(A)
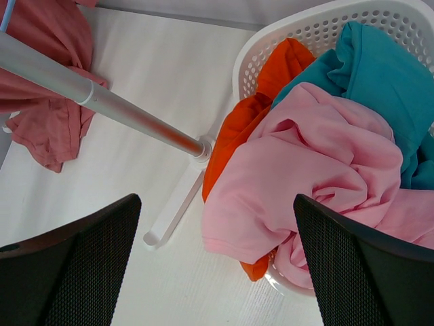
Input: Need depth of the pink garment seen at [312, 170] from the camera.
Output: Approximately 24.4 centimetres.
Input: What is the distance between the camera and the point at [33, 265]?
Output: Approximately 6.5 centimetres.
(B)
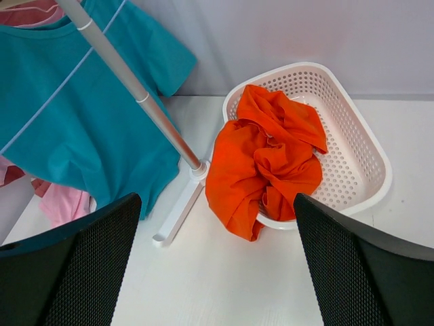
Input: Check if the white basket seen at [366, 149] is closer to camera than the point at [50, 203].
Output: Yes.
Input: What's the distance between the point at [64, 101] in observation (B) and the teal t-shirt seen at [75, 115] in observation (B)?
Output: Approximately 3.2 centimetres.
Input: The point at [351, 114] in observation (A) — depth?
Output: Approximately 26.4 centimetres.
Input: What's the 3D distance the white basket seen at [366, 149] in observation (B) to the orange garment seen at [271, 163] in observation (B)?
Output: Approximately 16.8 centimetres.
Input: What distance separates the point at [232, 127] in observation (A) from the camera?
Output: Approximately 33.9 centimetres.
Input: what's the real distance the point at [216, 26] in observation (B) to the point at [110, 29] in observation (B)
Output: Approximately 21.5 centimetres.
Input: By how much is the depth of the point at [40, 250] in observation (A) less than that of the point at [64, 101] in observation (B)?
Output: 42.3 centimetres.
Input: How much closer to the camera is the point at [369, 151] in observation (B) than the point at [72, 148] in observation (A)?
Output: 12.1 centimetres.
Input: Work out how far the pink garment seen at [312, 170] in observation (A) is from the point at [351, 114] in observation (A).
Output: Approximately 7.6 centimetres.
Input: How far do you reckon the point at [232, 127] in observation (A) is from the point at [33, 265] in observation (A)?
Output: Approximately 29.0 centimetres.
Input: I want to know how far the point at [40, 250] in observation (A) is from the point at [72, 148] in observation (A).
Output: Approximately 57.3 centimetres.
